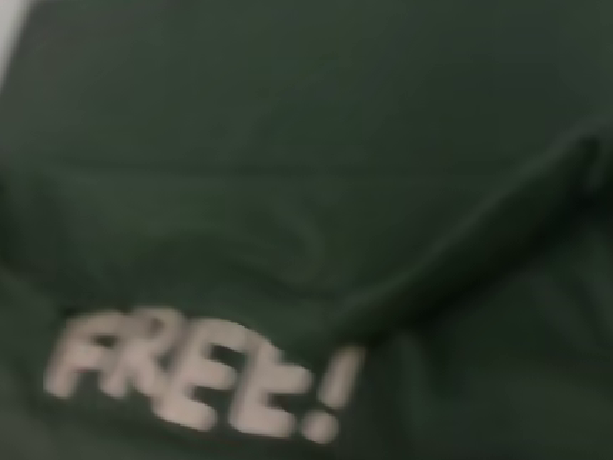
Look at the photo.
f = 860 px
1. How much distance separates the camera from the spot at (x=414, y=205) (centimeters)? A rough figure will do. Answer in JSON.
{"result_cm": 41}
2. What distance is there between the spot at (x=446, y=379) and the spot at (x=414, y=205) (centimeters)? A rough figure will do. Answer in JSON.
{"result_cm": 9}
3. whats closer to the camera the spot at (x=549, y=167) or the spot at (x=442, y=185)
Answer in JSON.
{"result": "spot at (x=549, y=167)"}
